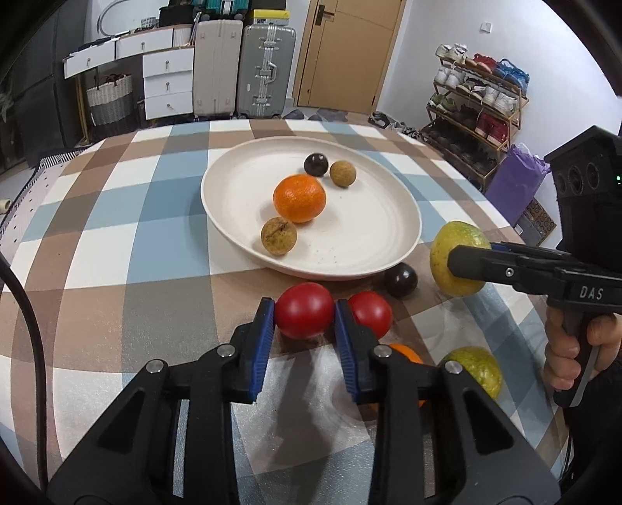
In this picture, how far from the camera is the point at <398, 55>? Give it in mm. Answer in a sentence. The camera is 1882 millimetres from the point at <398, 55>.
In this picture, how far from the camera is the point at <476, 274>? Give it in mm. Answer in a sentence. The camera is 107 millimetres from the point at <476, 274>.
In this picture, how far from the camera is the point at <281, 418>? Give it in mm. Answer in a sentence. The camera is 111 millimetres from the point at <281, 418>.
